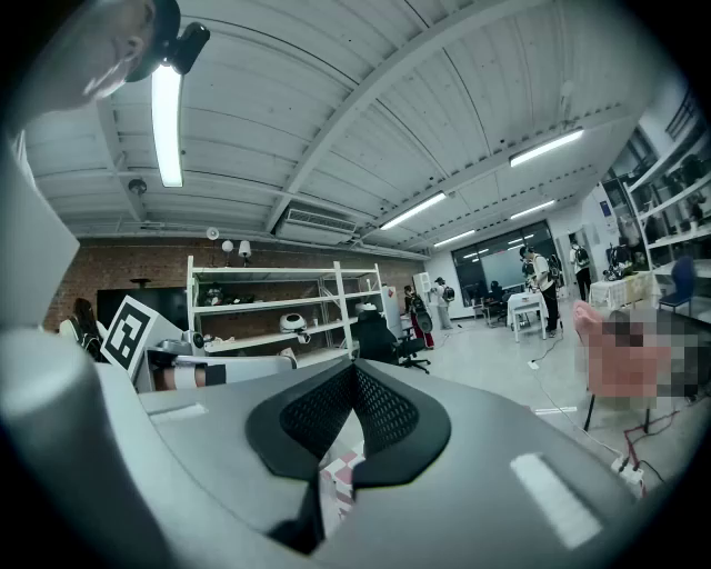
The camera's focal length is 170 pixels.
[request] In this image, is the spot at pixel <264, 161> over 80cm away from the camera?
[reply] Yes.
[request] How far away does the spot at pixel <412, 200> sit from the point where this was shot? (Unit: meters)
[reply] Depth: 2.66m.
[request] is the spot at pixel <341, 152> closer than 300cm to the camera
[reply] Yes.
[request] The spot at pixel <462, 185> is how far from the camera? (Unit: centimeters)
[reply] Its depth is about 205cm.
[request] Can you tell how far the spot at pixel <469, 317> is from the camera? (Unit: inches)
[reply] Roughly 188in from the viewpoint.
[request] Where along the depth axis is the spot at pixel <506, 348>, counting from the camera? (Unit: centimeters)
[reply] Approximately 211cm.
